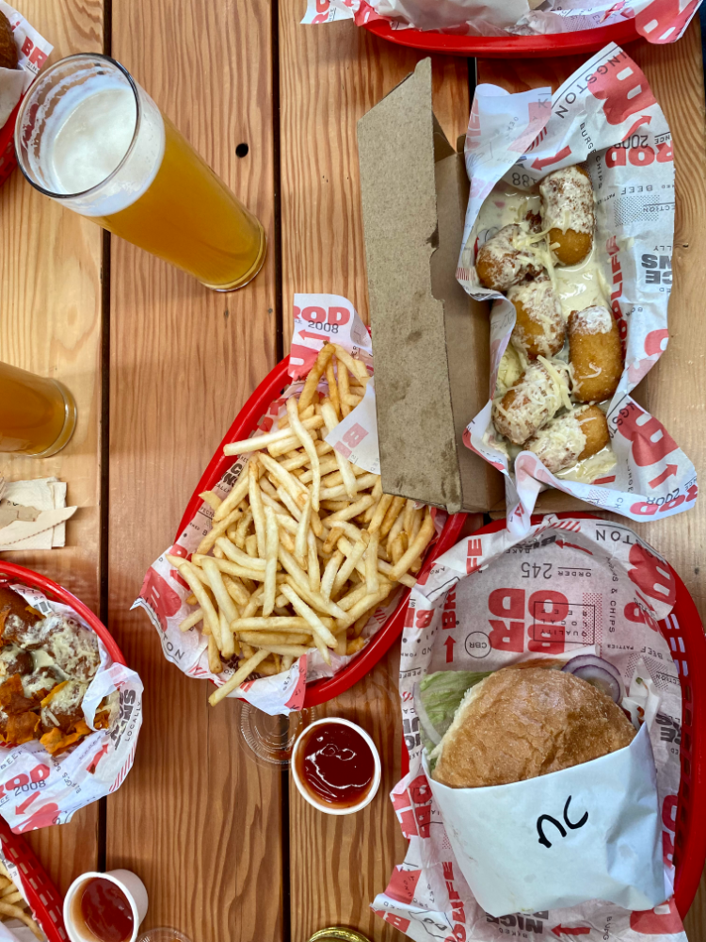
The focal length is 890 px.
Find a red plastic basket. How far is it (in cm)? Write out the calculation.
Position in the image: (219, 470)
Edges: (242, 408), (380, 657)
Size in pixels = √((380 − 242)² + (657 − 408)²) = 285 px
Actual size ≈ 16.0 cm
Depth = focal length × actual size / size in pixels = 890 × 16.0 / 285 = 50.0 cm
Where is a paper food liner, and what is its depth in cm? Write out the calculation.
Position in the image: (623, 259)
Edges: (574, 74), (616, 511)
Size in pixels = √((616 − 574)² + (511 − 74)²) = 439 px
Actual size ≈ 23.5 cm
Depth = focal length × actual size / size in pixels = 890 × 23.5 / 439 = 47.6 cm
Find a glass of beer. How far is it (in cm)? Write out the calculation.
Position in the image: (134, 170)
Edges: (32, 86), (254, 276)
Size in pixels = √((254 − 32)² + (276 − 86)²) = 292 px
Actual size ≈ 15.2 cm
Depth = focal length × actual size / size in pixels = 890 × 15.2 / 292 = 46.3 cm
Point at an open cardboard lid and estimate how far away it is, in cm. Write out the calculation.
Position in the image: (422, 303)
Edges: (403, 81), (452, 511)
Size in pixels = √((452 − 403)² + (511 − 81)²) = 433 px
Actual size ≈ 21.9 cm
Depth = focal length × actual size / size in pixels = 890 × 21.9 / 433 = 45.0 cm
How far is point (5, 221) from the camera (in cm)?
61.0
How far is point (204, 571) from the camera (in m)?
0.51
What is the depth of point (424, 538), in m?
0.48
